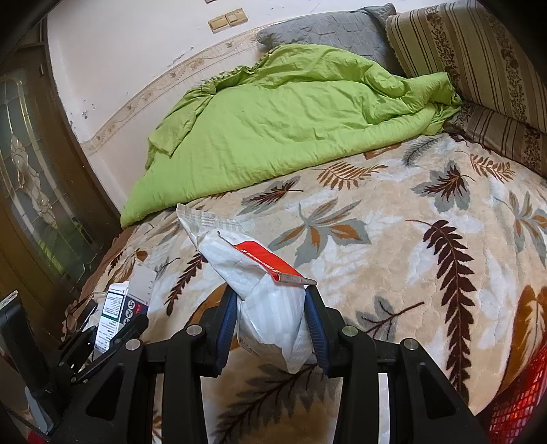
Say the depth of the point at 267,392. Roughly is fine. Write numbers in words.
Fifteen centimetres

Calculate the distance from the point at 278,307 to the white bag located at 263,290. Roughly is fine. Write numbers in words.
One centimetre

